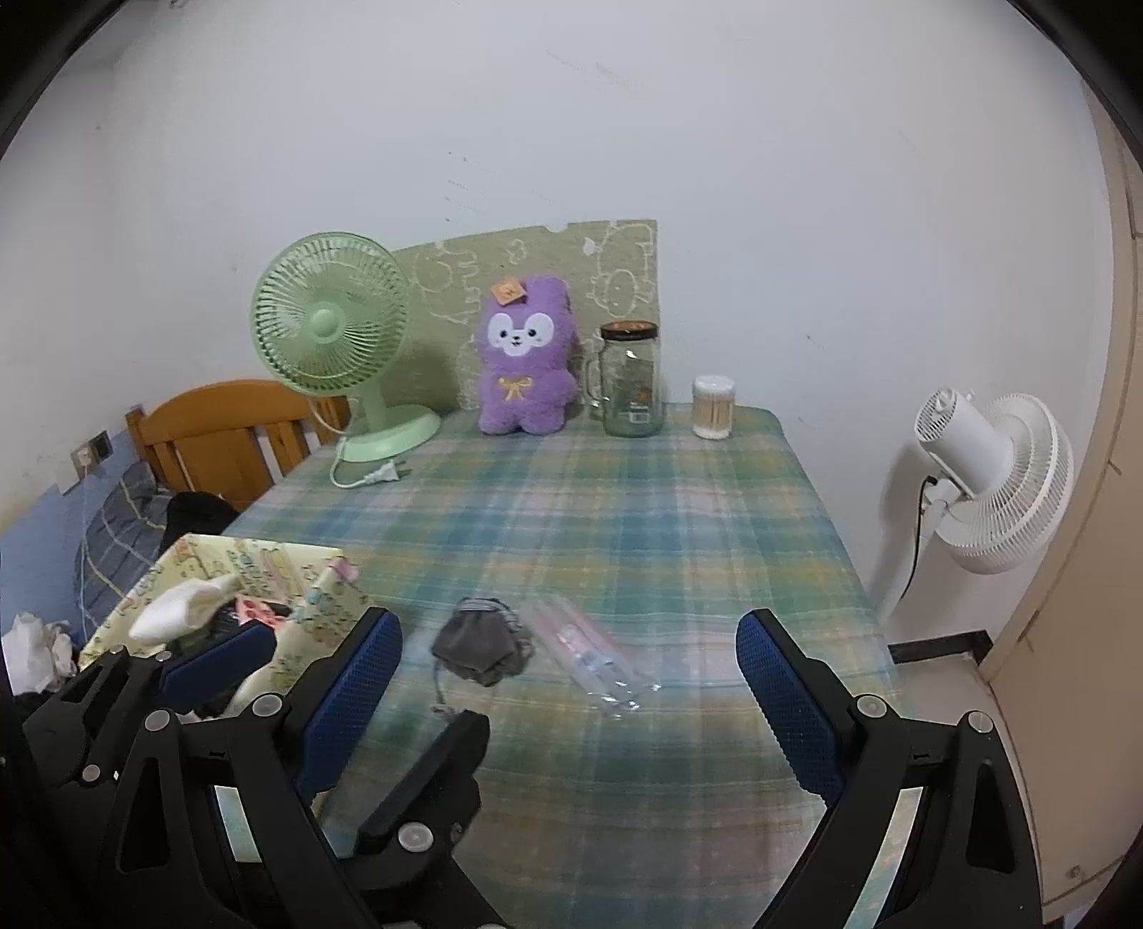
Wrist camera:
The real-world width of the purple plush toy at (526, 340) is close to 0.121 m.
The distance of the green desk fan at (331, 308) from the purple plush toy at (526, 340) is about 0.256 m.
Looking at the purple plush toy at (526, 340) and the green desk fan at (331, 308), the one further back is the purple plush toy.
